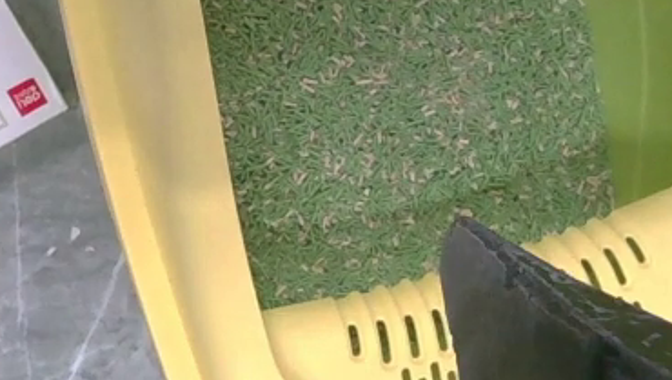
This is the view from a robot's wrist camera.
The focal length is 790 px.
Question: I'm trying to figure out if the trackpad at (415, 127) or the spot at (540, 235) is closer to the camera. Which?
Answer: No trackpad in view.

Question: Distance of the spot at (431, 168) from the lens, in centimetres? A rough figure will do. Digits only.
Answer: 39

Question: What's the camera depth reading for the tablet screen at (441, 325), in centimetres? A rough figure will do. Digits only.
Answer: Can't see any tablet screen.

